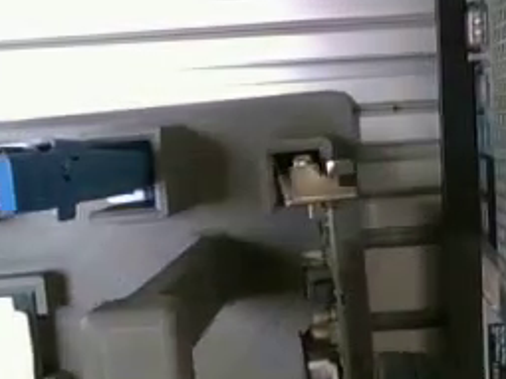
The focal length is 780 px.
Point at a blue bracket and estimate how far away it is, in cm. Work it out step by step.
Pixel: (58, 175)
Opposite edges: (73, 141), (73, 215)
Size in pixels = 215 − 141 = 74 px
Physical size ≈ 2.2 cm
Depth = focal length × physical size / size in pixels = 780 × 2.2 / 74 = 23.2 cm
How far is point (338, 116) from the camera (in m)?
0.352
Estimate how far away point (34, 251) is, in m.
0.350
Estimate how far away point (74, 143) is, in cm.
24.6
